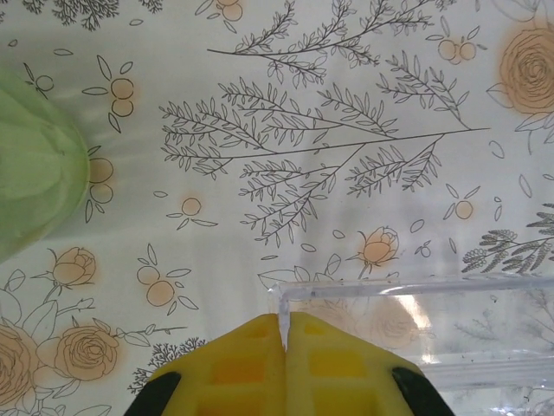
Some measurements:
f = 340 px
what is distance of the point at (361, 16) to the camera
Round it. About 15cm
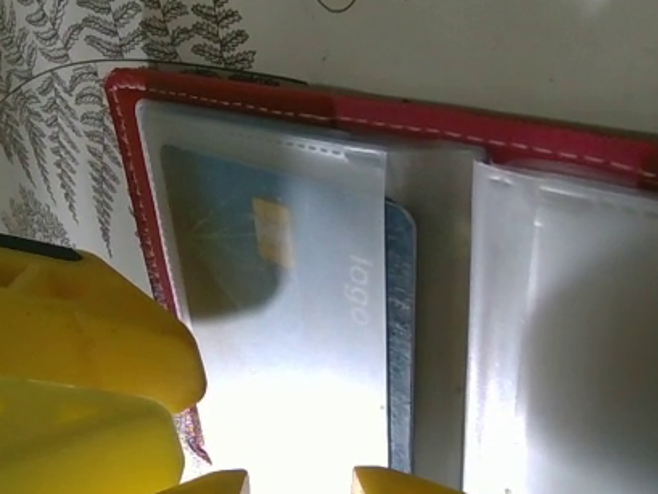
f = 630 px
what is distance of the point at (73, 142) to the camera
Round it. About 16cm
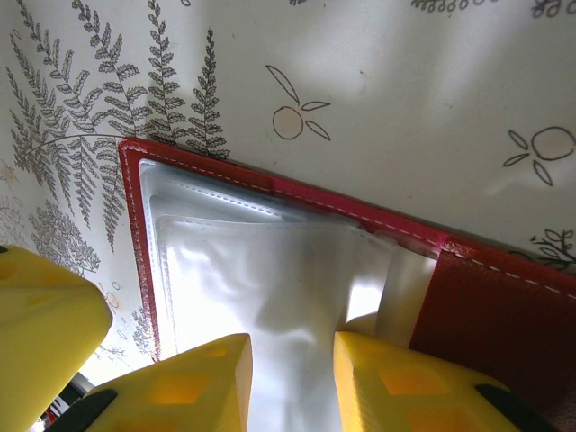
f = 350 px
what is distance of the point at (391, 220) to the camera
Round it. About 8cm
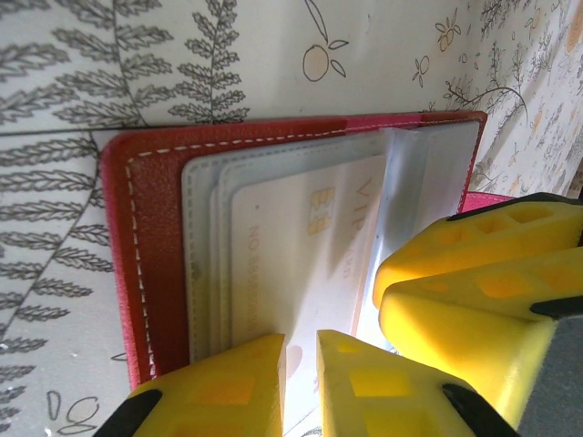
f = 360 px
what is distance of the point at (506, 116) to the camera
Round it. About 19cm
